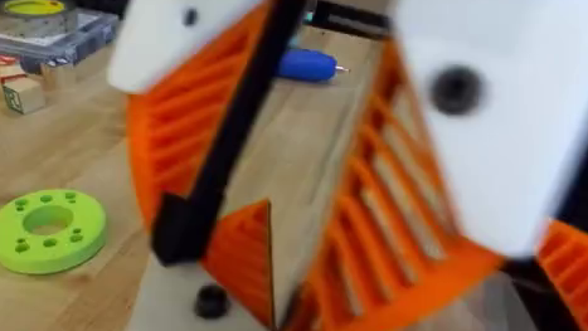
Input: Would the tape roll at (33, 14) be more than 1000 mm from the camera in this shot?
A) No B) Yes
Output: A
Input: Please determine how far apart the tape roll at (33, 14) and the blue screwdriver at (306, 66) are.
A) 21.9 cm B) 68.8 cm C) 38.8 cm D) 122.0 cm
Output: C
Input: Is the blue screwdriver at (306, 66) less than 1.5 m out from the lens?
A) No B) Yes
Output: B
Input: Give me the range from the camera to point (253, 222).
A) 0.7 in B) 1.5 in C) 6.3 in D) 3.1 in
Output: C
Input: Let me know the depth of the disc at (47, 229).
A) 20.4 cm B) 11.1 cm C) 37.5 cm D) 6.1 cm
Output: C
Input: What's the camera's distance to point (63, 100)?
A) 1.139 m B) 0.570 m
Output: B
